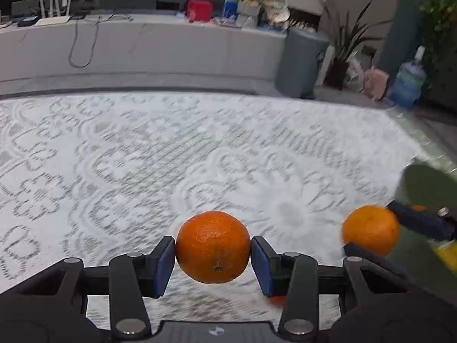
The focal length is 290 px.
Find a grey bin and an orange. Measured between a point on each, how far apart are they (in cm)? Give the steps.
Grey bin: pixel (304, 47), depth ≈ 144.8 cm
Orange: pixel (213, 243), depth ≈ 13.8 cm
Gap across the image ≈ 90.6 cm
Depth gap = 144.8 − 13.8 = 131.0 cm
Distance = √(gap across the image² + depth gap²) = √(90.6² + 131.0²) = 159.3 cm
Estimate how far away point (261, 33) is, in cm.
155.4
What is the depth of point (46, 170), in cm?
29.1
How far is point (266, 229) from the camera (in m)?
0.284
